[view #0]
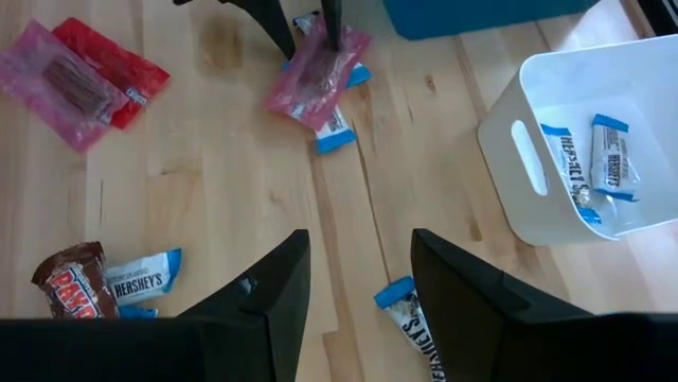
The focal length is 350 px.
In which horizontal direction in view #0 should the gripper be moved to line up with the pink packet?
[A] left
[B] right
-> A
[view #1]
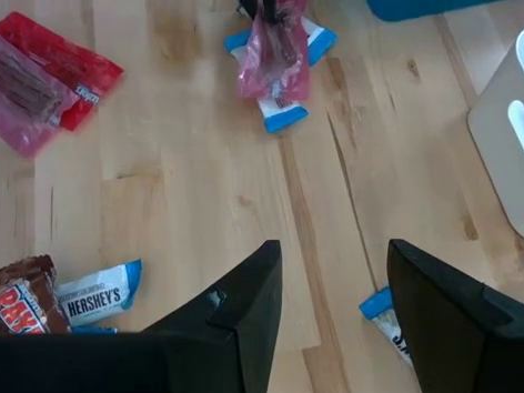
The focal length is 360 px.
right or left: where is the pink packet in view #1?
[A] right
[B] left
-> B
